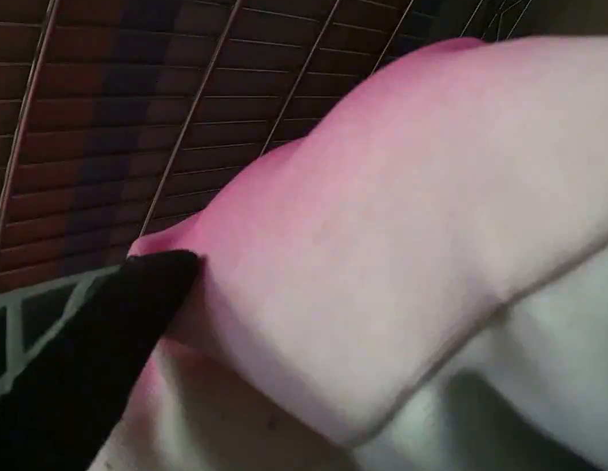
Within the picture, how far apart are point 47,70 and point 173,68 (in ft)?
0.221

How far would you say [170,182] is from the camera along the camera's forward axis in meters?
0.361

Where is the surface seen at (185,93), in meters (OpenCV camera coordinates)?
(-0.068, -0.078, 0.311)

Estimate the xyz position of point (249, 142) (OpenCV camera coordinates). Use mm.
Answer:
(-39, -62, 383)

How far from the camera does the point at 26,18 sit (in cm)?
21.9

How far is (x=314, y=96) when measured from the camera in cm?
39.3

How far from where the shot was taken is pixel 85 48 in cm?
24.8

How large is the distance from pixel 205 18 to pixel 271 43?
5.6 cm

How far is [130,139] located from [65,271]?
102 mm

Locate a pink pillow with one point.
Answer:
(434, 234)

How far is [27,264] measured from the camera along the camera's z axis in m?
0.330

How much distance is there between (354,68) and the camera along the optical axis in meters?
0.401

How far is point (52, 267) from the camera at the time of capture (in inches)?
13.69

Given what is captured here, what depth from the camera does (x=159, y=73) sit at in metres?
0.288
